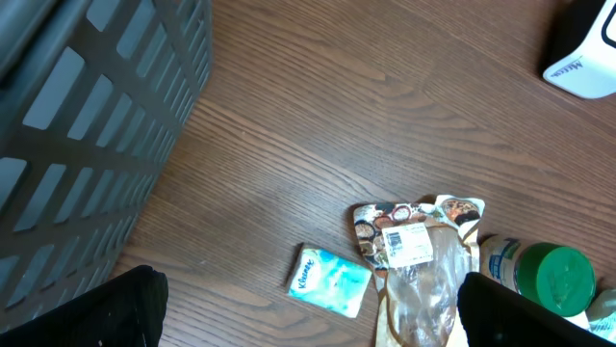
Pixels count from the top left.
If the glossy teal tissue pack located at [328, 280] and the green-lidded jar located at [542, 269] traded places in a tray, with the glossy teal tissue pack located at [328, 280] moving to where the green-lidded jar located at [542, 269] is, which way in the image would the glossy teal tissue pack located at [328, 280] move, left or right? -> Right
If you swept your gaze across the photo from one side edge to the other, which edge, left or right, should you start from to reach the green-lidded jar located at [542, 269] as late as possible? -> Left
